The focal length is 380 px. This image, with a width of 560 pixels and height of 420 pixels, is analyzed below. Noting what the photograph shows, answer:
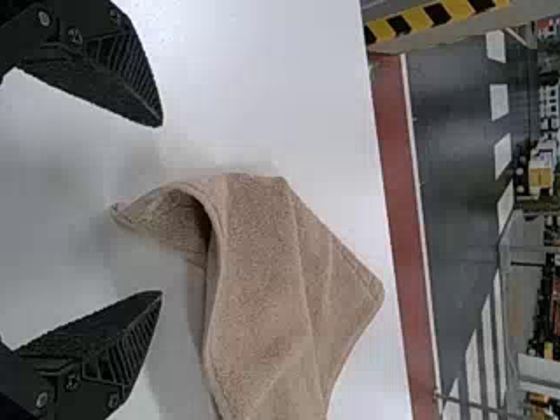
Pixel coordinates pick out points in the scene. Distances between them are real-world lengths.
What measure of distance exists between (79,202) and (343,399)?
0.342 meters

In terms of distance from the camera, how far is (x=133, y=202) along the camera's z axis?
0.771 ft

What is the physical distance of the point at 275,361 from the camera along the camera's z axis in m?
0.294

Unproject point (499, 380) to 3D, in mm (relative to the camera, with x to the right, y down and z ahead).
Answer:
(3418, 2660, 5633)

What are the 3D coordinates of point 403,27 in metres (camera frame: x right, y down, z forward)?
(0.619, -0.917, 1.845)

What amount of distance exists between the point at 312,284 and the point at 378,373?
215 millimetres

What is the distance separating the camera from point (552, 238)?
830.2 centimetres

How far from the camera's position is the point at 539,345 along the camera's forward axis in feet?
26.022

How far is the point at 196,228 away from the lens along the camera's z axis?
0.266 meters

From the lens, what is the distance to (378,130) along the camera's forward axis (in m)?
2.378

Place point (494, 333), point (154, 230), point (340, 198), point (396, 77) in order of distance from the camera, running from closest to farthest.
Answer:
point (154, 230)
point (340, 198)
point (396, 77)
point (494, 333)

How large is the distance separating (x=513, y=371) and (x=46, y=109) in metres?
8.023

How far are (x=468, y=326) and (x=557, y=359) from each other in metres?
5.388

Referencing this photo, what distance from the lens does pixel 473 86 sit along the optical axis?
15.258 ft

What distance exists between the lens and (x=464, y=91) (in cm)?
430.4

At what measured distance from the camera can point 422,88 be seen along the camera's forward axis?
3.079m

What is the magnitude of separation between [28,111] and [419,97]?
3185 mm

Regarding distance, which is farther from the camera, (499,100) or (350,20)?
(499,100)

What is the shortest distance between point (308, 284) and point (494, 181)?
6369mm

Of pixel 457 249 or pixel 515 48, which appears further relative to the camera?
pixel 515 48

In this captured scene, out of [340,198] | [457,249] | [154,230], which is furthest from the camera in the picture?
[457,249]

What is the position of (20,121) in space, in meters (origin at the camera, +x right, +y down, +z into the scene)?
(-0.131, -0.045, 0.199)

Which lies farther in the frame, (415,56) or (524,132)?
(524,132)
